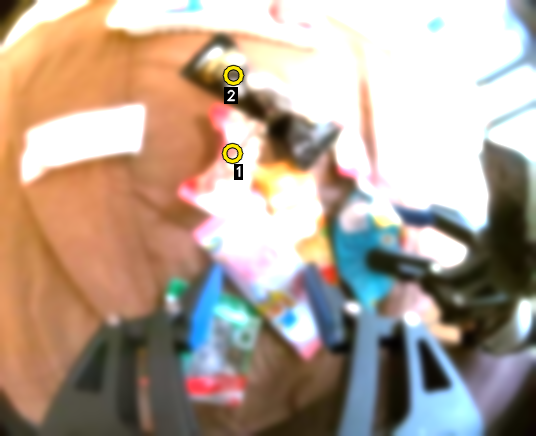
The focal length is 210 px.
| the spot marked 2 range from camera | 12.1 centimetres. |
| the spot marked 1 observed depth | 12.0 centimetres. |
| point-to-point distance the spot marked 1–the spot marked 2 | 6.1 centimetres. |
